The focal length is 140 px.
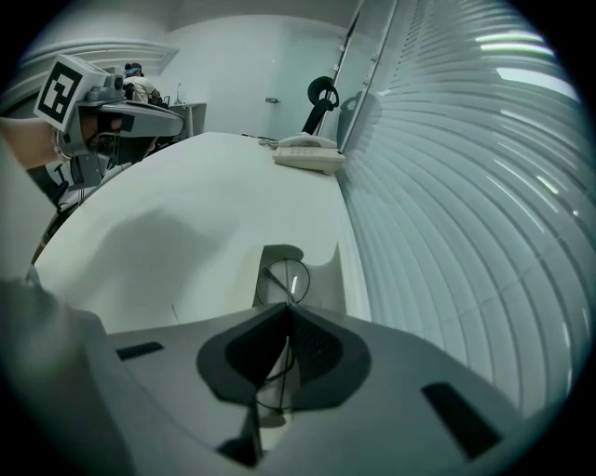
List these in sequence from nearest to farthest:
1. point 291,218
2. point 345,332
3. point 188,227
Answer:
point 345,332, point 188,227, point 291,218

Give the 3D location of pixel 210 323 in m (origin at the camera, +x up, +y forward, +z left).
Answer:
(-0.049, 0.064, 0.046)

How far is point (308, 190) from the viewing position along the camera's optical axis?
32.6cm

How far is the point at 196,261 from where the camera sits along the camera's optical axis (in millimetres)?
152

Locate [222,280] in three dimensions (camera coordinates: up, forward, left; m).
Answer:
(-0.051, 0.146, 0.082)

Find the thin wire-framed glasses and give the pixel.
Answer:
[284,281]

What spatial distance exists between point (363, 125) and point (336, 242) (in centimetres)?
40.4

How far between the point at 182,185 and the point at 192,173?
5.7 cm

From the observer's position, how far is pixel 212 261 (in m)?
0.158

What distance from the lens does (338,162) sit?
383 mm

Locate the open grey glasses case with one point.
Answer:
(277, 257)

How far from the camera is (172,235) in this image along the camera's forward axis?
165 millimetres

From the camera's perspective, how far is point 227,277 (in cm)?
15.0

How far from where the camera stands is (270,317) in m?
0.083

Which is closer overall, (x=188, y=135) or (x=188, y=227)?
(x=188, y=227)

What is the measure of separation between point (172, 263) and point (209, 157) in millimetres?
351

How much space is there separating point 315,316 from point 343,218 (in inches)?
9.22

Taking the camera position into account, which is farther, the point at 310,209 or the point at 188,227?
the point at 310,209

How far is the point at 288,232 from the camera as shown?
21.8cm
